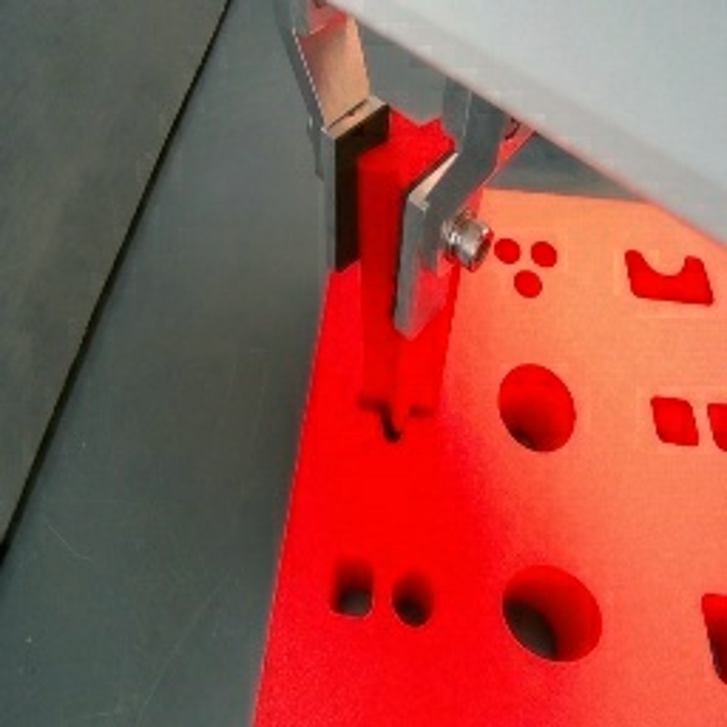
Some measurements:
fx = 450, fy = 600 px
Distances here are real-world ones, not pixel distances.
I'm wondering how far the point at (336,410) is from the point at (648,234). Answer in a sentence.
The distance separating the point at (648,234) and the point at (336,410) is roughly 19.5 cm.
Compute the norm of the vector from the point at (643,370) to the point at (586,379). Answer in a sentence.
The distance of the point at (643,370) from the point at (586,379) is about 2.9 cm.
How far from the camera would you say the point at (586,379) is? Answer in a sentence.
From the look of it, the point at (586,379) is 21.4 cm from the camera.
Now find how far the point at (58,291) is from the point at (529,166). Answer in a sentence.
Measured point to point, the point at (529,166) and the point at (58,291) are 34.8 cm apart.
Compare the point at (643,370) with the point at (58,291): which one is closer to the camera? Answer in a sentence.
Of the point at (58,291) and the point at (643,370), the one nearer the lens is the point at (643,370).
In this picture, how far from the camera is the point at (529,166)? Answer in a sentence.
The point at (529,166) is at a depth of 35.3 cm.
